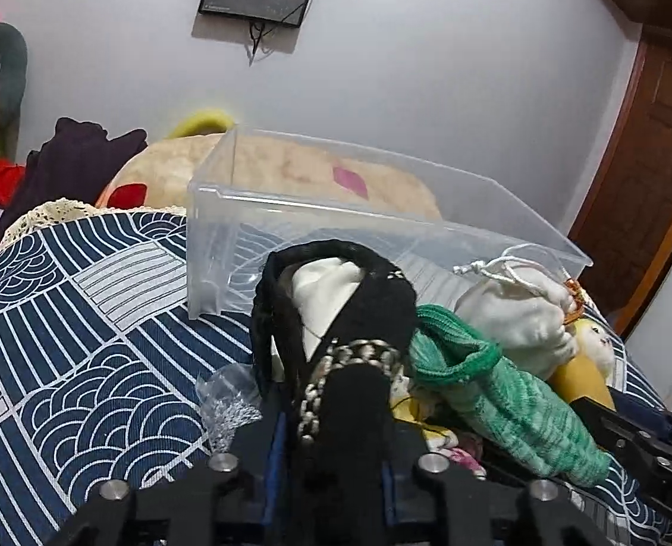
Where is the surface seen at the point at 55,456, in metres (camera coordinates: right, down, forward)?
(-0.117, 0.073, 0.104)

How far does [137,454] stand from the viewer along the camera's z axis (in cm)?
12.0

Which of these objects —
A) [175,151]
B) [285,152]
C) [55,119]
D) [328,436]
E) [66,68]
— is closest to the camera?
[328,436]

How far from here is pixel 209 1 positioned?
3.328 feet

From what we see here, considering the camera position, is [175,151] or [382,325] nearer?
[382,325]

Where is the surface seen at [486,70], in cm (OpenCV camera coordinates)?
(71.4, -98.3, 145.6)

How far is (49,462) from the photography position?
101mm

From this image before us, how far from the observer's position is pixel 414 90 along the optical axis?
4.798 feet

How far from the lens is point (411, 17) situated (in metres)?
1.27

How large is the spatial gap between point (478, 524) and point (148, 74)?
5.221 ft

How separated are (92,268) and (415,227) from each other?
0.20m

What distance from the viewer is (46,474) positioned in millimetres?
96

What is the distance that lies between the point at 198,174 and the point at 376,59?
4.872 feet

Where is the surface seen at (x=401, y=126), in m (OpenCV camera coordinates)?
(0.296, -0.667, 1.548)

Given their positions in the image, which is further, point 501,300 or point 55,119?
point 55,119

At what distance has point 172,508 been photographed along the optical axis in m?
0.06

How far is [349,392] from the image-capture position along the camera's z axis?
8.7 cm

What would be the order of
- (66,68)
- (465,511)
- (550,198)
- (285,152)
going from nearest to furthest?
(465,511) → (285,152) → (66,68) → (550,198)

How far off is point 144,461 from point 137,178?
22.15 inches

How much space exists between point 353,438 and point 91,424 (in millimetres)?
122

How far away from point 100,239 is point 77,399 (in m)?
0.15

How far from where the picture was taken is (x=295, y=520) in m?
0.07

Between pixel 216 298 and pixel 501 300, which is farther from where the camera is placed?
pixel 216 298
